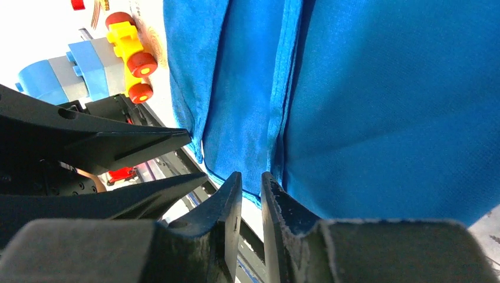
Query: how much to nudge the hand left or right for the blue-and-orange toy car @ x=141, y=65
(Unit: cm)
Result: Left by 10.8cm
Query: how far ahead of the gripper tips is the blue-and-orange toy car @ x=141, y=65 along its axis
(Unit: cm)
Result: Around 13.6cm
